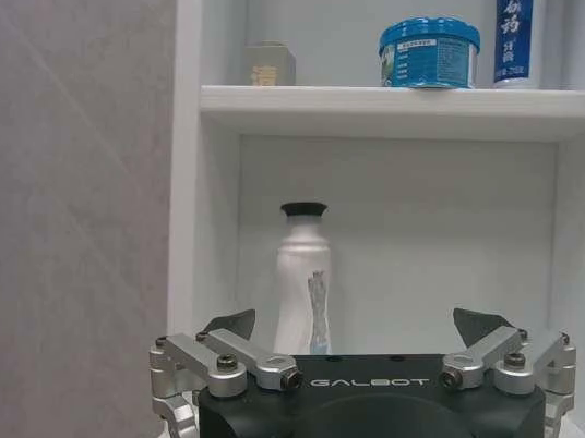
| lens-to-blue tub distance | 10.5 in |
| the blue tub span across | 1.7 in |
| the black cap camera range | 12.3 in |
